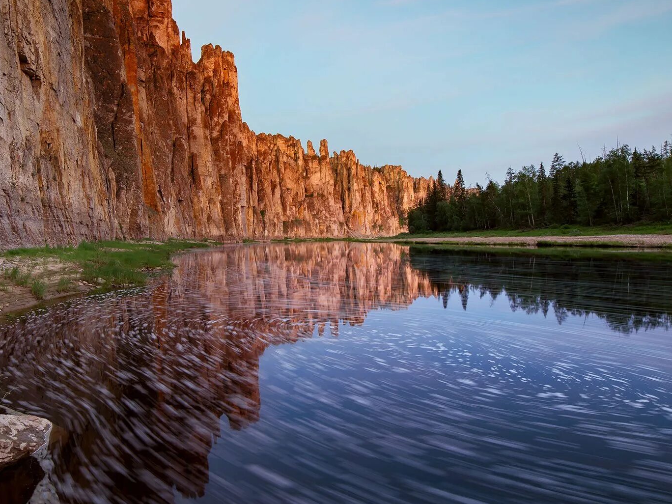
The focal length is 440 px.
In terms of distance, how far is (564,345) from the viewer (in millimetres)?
9083

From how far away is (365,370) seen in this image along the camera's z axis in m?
7.40

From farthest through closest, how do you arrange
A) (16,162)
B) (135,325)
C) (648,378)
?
1. (16,162)
2. (135,325)
3. (648,378)

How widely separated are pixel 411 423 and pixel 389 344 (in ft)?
12.6

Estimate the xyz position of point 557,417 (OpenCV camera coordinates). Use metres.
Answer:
(2.68, 2.01, 5.59)

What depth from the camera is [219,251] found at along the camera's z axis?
49.1 meters

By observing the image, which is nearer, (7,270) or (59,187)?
(7,270)

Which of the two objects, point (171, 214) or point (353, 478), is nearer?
point (353, 478)

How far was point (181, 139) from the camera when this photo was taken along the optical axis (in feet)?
221

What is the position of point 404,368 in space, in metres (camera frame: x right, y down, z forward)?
(1.12, 1.93, 7.52)

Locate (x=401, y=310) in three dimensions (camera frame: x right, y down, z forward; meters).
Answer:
(1.89, 1.72, 13.26)

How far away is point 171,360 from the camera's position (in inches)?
299

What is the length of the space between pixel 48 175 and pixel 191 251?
2306 cm

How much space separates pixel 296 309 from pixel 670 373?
338 inches

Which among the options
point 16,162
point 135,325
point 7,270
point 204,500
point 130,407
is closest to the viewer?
point 204,500

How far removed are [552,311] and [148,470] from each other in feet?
38.5

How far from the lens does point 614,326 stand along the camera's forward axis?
35.6 ft

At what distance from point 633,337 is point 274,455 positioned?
868cm

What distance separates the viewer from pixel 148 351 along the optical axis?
813 cm

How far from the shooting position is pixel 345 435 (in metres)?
5.05

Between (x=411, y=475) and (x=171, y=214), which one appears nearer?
(x=411, y=475)

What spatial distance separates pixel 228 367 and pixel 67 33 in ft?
100

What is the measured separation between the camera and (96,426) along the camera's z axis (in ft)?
16.6
